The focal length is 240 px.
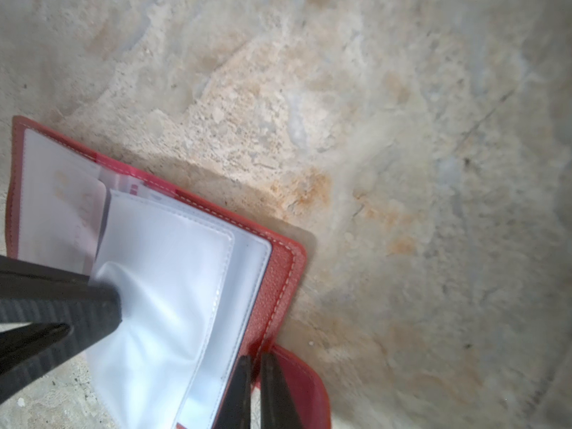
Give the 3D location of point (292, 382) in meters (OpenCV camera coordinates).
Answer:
(0.002, 0.063, 0.094)

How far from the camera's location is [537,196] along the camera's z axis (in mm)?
78

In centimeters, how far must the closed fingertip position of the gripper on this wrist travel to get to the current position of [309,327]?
2.7

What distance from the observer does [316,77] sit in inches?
3.44

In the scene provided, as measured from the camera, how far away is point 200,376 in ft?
0.332

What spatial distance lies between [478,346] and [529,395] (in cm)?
1.9

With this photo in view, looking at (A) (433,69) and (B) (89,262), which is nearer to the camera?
(A) (433,69)

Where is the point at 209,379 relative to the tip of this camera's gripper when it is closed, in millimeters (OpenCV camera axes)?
(-21, 13, 11)

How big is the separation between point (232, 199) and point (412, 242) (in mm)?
66

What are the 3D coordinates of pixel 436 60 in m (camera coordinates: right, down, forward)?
(0.043, -0.042, 0.080)

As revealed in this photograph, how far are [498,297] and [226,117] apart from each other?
0.107 metres

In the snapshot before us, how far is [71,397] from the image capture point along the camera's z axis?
12.9 centimetres

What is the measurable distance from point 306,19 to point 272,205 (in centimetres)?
6.0

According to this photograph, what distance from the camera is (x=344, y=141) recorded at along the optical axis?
8.7 cm

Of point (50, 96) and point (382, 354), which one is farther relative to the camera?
point (50, 96)

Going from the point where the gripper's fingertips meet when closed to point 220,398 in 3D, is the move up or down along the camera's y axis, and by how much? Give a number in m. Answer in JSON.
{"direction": "down", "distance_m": 0.021}

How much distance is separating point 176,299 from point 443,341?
0.102 meters

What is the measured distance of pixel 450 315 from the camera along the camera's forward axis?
8.4 centimetres

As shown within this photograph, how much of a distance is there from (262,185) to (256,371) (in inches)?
2.86

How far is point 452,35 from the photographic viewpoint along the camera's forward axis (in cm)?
7.9

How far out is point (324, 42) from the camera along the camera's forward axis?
0.086 metres

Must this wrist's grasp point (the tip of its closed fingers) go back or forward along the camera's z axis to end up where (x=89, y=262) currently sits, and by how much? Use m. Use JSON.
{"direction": "forward", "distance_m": 0.023}

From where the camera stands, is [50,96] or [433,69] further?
[50,96]

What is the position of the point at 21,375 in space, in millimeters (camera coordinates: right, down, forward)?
(-92, 52, 69)

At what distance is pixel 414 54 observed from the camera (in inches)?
3.20
